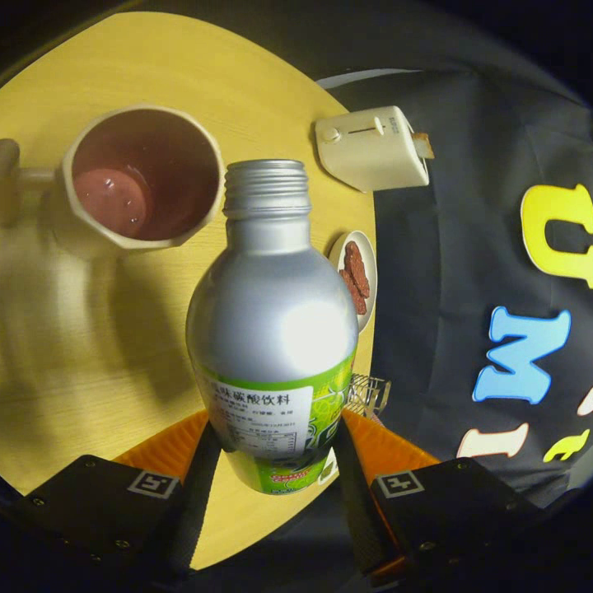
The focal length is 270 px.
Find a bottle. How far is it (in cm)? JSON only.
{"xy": [271, 329], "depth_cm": 7.5}
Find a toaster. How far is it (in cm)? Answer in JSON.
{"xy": [373, 148], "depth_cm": 36.0}
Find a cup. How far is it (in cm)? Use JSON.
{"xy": [134, 185], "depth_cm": 18.5}
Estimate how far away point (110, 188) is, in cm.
17.3
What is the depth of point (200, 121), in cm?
24.1
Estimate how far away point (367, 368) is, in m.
0.63
